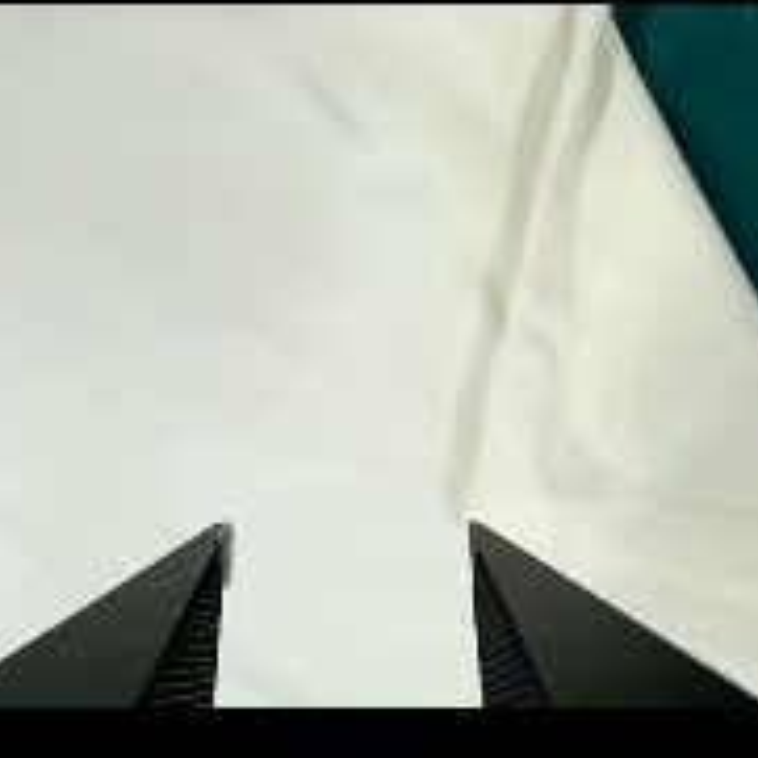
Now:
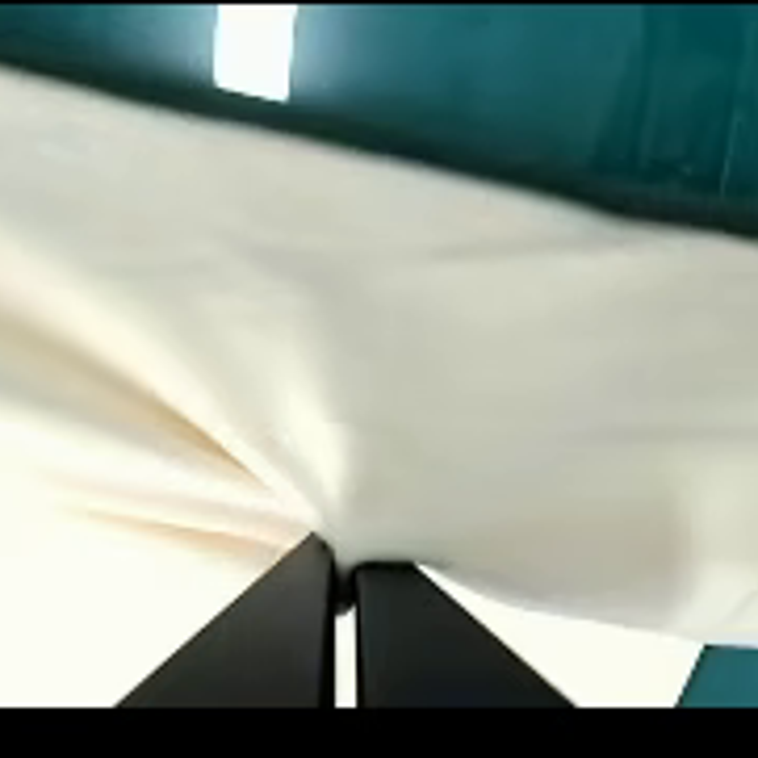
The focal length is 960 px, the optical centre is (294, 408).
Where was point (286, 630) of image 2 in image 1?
on the gripper
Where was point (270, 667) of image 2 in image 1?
on the gripper
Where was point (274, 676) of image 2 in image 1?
on the gripper
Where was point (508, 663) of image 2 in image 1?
on the gripper
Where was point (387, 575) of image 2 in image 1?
on the gripper
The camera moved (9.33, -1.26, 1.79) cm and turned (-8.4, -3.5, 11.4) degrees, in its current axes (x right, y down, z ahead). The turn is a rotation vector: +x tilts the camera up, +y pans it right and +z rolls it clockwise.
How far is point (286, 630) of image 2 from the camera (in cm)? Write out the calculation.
In image 1: it moves with the camera, so can't triangulate
Depth ≈ 12.4 cm
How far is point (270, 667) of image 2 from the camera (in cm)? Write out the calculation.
In image 1: it moves with the camera, so can't triangulate
Depth ≈ 11.3 cm
